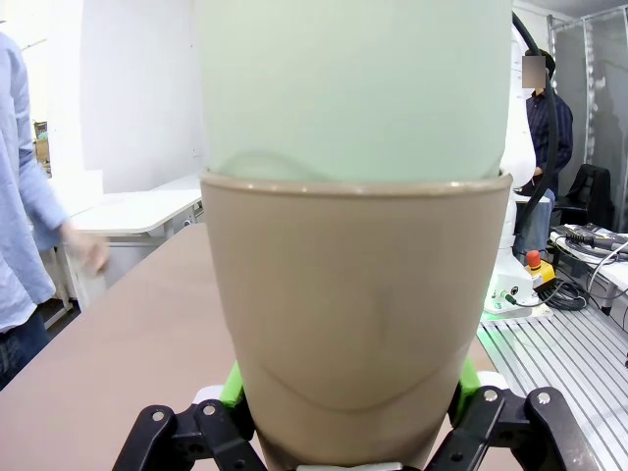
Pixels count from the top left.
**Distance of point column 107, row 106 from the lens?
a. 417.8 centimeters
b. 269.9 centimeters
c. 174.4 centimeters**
c

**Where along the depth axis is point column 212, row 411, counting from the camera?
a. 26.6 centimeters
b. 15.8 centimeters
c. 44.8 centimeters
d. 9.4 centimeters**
d

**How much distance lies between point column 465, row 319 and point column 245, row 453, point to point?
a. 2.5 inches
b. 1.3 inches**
a

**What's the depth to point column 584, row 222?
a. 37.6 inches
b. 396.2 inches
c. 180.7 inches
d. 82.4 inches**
d

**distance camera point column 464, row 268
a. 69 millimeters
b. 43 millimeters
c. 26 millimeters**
a

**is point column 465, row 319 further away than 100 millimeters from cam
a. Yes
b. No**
b

